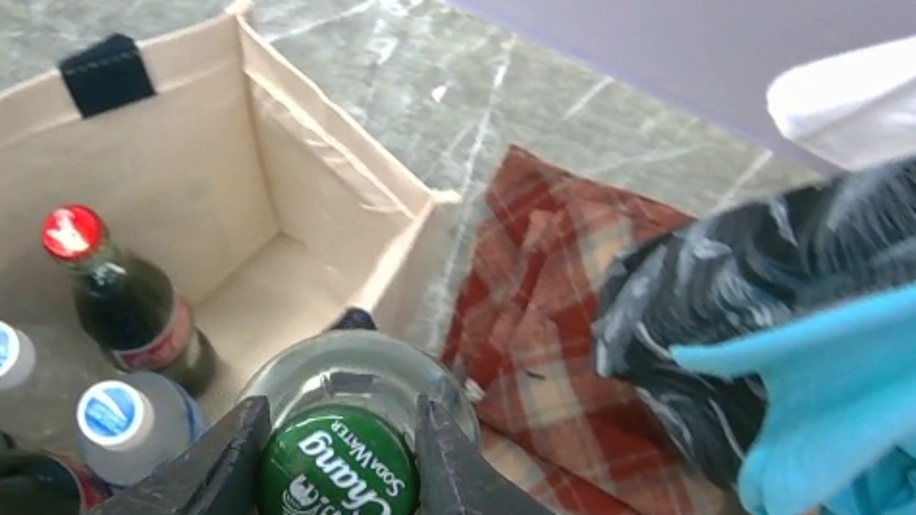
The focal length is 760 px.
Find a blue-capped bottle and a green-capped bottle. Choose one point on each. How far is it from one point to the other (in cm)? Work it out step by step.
Blue-capped bottle: pixel (141, 421), depth ≈ 35.0 cm
Green-capped bottle: pixel (338, 494), depth ≈ 9.5 cm
Offset in the image plane ≈ 10.3 cm
Depth offset = 35.0 - 9.5 = 25.5 cm
Distance = sqrt(offset in the image plane^2 + depth offset^2) = sqrt(10.3^2 + 25.5^2) = 27.5 cm
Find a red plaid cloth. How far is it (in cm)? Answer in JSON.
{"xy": [604, 461], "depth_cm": 52.5}
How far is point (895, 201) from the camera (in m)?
0.297
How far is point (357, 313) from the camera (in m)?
0.320
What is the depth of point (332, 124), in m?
0.354
